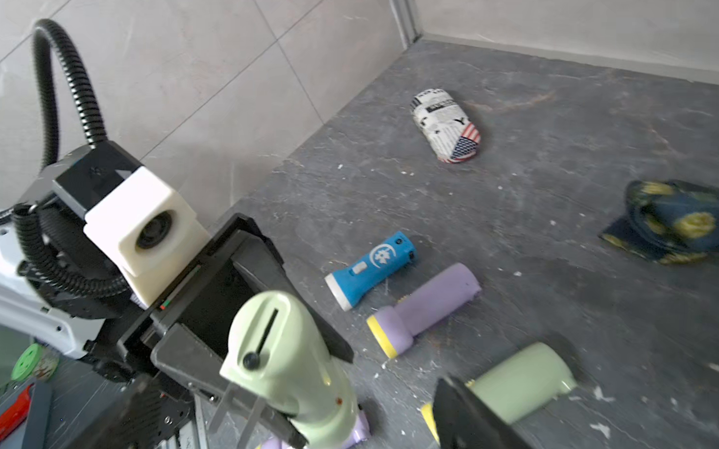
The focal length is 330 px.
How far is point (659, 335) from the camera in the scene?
1.055 ft

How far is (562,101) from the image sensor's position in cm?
49.0

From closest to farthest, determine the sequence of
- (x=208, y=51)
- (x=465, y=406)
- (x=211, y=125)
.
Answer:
1. (x=465, y=406)
2. (x=208, y=51)
3. (x=211, y=125)

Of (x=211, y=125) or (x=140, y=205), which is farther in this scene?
(x=211, y=125)

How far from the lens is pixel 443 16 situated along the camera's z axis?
27.24 inches

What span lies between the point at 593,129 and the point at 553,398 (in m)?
0.299

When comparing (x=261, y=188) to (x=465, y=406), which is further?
(x=261, y=188)

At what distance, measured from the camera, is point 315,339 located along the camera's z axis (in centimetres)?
14.1

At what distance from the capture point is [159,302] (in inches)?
6.88

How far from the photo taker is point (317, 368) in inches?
5.66

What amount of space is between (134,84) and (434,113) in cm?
53.0

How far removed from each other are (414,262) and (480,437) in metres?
0.360

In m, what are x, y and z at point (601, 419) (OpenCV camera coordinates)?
(0.183, 0.140, 0.305)

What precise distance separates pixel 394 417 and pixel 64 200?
0.342m

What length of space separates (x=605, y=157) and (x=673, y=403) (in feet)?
0.765

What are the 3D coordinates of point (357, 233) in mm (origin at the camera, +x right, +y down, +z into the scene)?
(-8, 11, 505)

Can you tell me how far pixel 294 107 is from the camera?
73.0 cm

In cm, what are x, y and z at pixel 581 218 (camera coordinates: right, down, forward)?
(22.7, -0.8, 39.5)

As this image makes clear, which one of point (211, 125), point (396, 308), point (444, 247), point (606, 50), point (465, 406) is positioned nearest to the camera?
point (465, 406)

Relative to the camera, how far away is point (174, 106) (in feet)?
1.922

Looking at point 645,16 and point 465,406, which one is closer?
point 465,406

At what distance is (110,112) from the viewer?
0.530 metres

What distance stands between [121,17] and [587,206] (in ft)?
2.339
